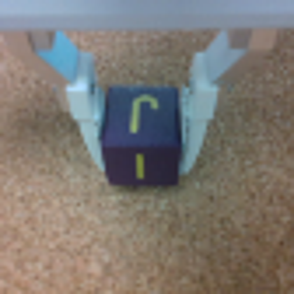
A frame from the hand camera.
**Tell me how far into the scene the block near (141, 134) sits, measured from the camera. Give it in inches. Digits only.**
7.1

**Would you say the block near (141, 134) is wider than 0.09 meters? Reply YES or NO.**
NO

